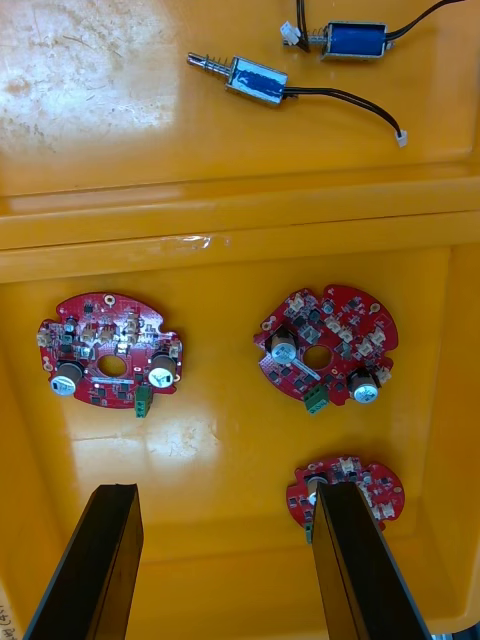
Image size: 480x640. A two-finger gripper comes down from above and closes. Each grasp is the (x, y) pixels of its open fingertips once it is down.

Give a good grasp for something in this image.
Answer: [[262, 129], [299, 57]]

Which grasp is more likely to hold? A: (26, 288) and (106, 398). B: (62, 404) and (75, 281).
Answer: B

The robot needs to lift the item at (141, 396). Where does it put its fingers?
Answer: [[108, 280], [187, 388]]

